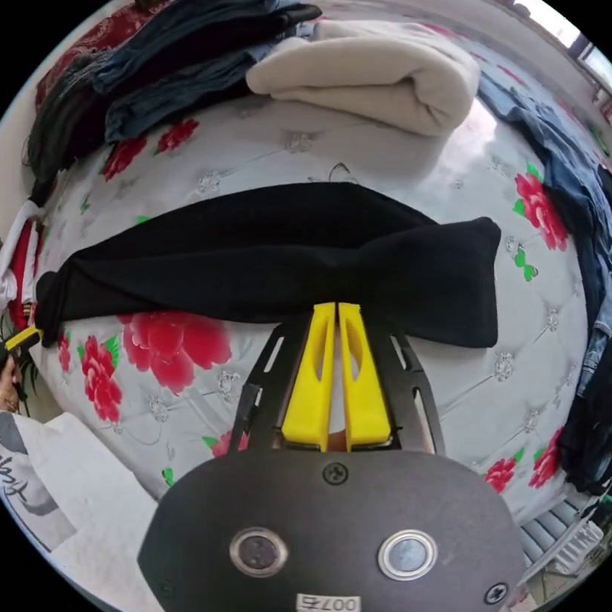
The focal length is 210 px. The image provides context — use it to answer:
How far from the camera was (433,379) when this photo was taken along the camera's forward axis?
0.183 metres

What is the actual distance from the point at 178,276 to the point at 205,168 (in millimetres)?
163

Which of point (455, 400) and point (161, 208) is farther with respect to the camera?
point (161, 208)

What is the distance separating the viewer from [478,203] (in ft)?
0.634

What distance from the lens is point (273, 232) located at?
0.207 meters

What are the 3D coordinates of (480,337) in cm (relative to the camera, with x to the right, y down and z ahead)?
(18.0, 3.2, 16.7)

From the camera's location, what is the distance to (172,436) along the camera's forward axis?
210mm

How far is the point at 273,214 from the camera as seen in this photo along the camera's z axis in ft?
0.666

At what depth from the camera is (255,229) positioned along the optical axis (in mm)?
208

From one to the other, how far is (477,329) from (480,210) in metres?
0.158

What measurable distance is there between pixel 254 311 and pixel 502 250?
30.6 centimetres

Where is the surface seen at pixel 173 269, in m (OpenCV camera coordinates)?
(-0.144, -0.040, 0.203)

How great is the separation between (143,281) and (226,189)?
14.9 cm

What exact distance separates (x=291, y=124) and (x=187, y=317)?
28.9 centimetres

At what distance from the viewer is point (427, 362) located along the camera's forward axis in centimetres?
18.6

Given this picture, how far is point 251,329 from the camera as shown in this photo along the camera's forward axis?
209 mm

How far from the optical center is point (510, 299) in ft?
0.587

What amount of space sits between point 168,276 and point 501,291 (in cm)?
38.5

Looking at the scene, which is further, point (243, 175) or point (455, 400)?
point (243, 175)

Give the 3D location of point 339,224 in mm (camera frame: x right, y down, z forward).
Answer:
(32, -81, 198)
